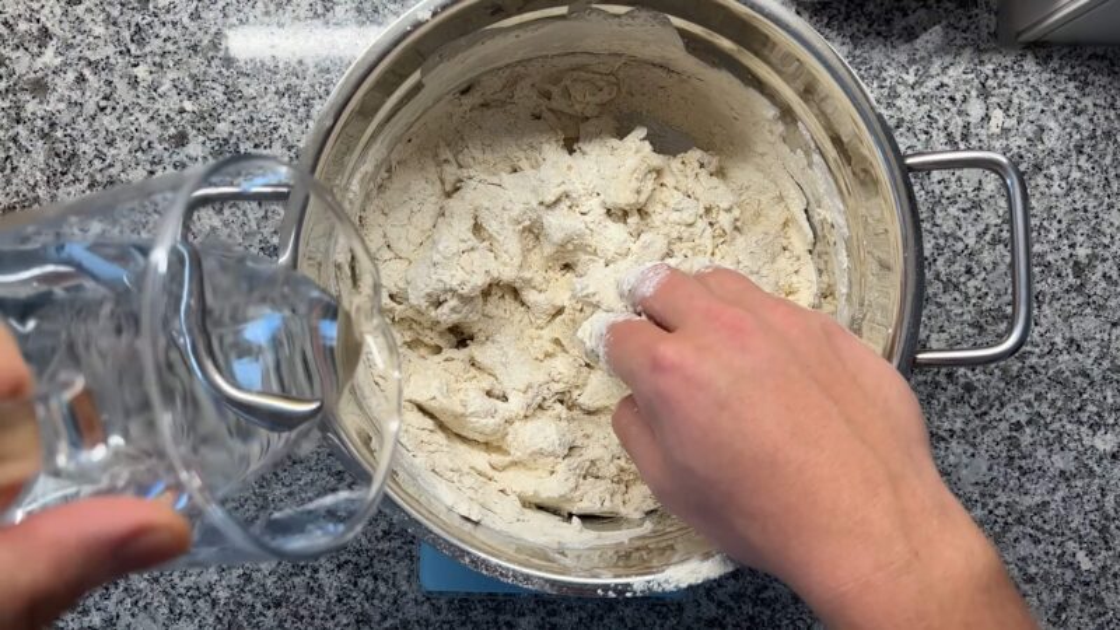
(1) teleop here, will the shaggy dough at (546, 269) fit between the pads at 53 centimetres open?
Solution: Yes.
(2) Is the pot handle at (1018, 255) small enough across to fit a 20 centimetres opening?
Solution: Yes.
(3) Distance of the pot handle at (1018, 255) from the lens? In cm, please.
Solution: Around 58.5 centimetres.
